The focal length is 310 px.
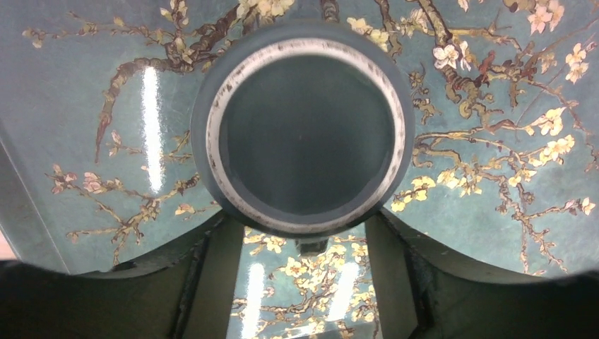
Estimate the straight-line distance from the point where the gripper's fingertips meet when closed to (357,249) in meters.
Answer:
0.099

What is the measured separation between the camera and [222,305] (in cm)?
10.8

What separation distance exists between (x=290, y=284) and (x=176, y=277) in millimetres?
179

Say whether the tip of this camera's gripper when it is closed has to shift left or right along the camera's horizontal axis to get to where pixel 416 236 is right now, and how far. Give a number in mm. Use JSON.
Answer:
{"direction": "right", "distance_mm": 36}

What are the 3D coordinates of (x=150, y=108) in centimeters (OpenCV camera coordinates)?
(-9.2, -3.7, 18.2)

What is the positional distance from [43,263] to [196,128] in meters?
0.194

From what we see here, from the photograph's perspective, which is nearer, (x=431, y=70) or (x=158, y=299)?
(x=158, y=299)

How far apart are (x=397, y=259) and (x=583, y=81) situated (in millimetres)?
214

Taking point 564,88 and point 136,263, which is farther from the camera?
point 564,88

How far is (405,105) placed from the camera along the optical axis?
104 millimetres

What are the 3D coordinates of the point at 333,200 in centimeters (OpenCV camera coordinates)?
(1.1, 1.1, 11.1)

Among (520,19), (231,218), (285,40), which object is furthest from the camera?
(520,19)

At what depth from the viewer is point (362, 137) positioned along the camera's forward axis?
0.106 meters

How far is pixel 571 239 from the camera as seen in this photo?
0.826 feet

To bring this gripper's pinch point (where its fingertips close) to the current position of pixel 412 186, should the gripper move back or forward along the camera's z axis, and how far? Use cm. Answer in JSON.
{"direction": "forward", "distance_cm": 6.8}

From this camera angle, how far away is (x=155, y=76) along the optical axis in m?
0.176

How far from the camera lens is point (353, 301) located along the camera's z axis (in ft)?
0.812

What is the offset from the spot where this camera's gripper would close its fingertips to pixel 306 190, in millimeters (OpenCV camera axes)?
(1, -12, -40)

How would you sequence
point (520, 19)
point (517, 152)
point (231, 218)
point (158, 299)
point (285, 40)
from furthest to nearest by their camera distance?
point (517, 152)
point (520, 19)
point (231, 218)
point (285, 40)
point (158, 299)

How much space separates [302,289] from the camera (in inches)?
9.36

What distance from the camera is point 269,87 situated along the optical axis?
98mm

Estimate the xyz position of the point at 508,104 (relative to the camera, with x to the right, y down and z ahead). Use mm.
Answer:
(138, -44, 205)

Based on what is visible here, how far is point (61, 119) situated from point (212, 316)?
16.2 centimetres

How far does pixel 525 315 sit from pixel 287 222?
0.077 meters

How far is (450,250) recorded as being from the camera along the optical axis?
89 mm

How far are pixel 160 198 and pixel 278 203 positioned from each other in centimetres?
12.5

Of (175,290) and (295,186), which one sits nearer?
(175,290)
